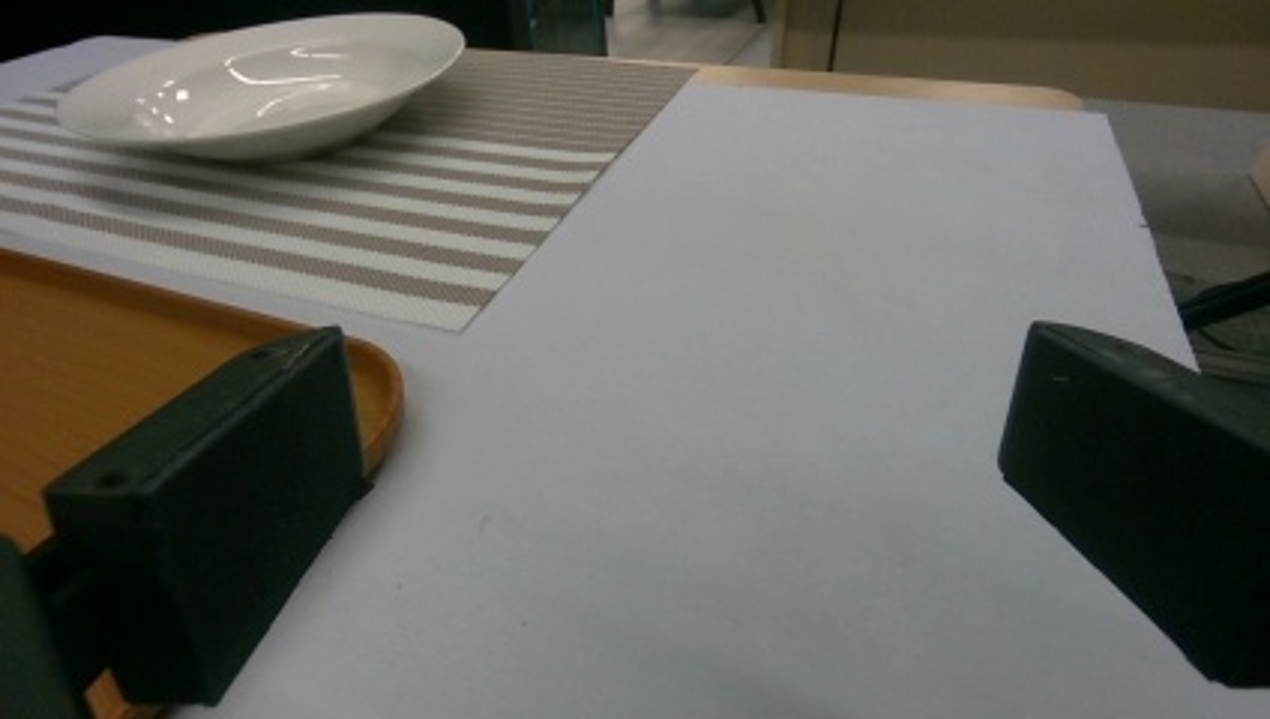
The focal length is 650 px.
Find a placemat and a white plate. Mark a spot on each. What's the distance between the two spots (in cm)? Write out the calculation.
Placemat: pixel (390, 229), depth ≈ 28.9 cm
White plate: pixel (262, 94), depth ≈ 41.2 cm
Offset in the image plane ≈ 17.1 cm
Depth offset = 41.2 - 28.9 = 12.3 cm
Total distance = √(offset in the image plane² + depth offset²) = √(17.1² + 12.3²) = 21.1 cm
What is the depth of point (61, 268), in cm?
25.3
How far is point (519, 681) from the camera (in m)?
0.136
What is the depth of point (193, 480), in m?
0.061
